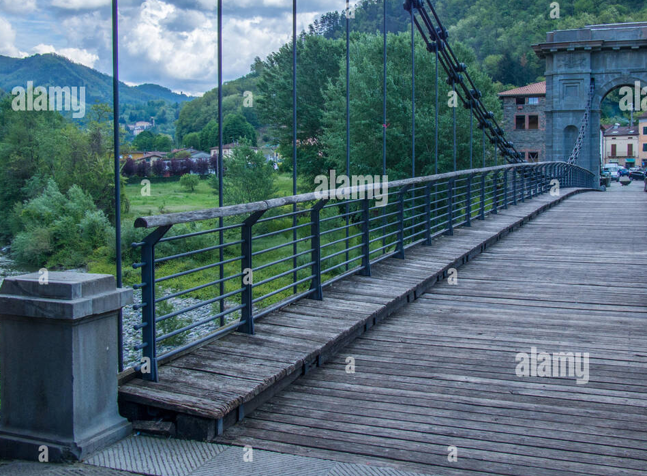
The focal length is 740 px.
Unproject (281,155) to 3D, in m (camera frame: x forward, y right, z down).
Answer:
(48.99, -2.75, -5.45)

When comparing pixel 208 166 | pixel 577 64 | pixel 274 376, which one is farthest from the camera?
pixel 208 166

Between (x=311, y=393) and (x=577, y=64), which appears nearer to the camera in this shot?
(x=311, y=393)

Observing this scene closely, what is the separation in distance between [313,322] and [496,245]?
19.3 ft

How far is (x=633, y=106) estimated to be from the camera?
164 feet

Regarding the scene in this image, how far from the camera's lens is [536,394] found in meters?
4.16

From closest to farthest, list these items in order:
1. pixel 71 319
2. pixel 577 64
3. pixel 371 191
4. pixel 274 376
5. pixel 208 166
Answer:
pixel 71 319, pixel 274 376, pixel 371 191, pixel 577 64, pixel 208 166

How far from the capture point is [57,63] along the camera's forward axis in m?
36.0

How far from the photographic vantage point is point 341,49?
42646 mm

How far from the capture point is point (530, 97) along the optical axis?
60.5m

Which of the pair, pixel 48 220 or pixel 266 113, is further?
pixel 266 113

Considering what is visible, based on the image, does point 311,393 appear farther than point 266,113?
No

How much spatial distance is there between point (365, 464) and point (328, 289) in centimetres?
322

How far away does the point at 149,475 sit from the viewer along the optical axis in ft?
10.0

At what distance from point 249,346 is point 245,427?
93 cm

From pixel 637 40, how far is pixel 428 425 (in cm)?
4098

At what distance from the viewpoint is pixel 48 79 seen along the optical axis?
119ft

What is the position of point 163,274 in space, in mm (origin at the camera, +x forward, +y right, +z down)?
(29567, -6335, 1438)

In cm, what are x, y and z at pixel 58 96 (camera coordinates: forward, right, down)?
(4137, -1469, -785)

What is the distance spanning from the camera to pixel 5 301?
320 centimetres

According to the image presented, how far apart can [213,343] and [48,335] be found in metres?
1.51

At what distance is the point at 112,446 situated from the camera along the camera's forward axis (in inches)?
131

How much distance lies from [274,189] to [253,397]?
42730 mm
